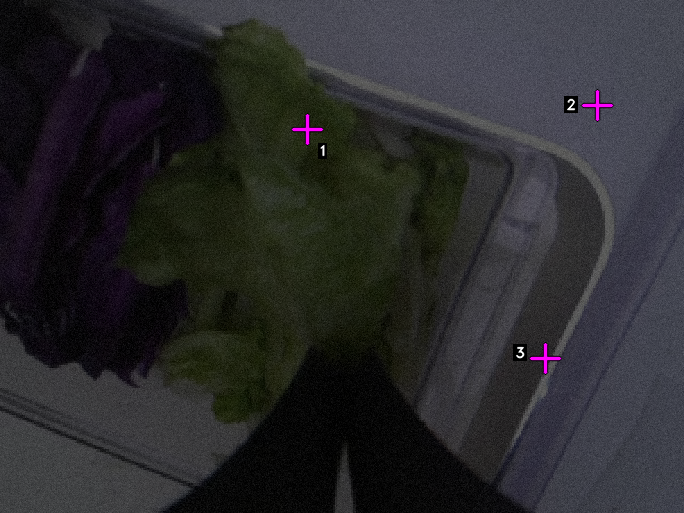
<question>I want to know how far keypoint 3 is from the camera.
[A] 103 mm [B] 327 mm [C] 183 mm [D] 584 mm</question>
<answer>C</answer>
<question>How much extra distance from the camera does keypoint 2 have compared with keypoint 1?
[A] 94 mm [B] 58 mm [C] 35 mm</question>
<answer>C</answer>
